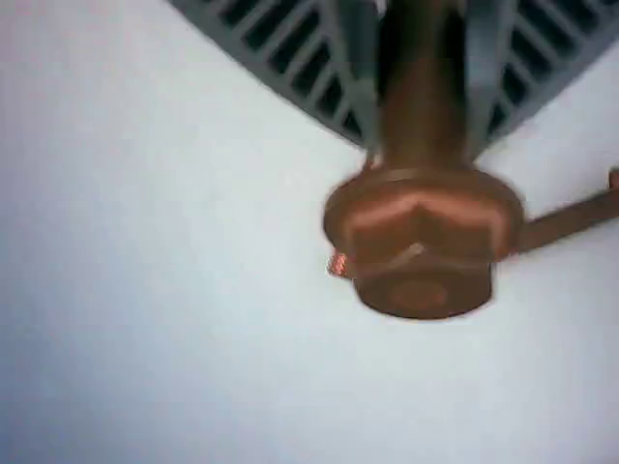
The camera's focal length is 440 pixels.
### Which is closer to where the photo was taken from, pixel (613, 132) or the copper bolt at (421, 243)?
the copper bolt at (421, 243)

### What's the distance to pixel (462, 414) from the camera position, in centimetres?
28.7 centimetres

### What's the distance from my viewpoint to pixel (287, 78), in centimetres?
7.5 centimetres

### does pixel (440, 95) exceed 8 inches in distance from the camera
no

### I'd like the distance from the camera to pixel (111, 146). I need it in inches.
12.9 inches

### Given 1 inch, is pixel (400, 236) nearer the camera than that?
no

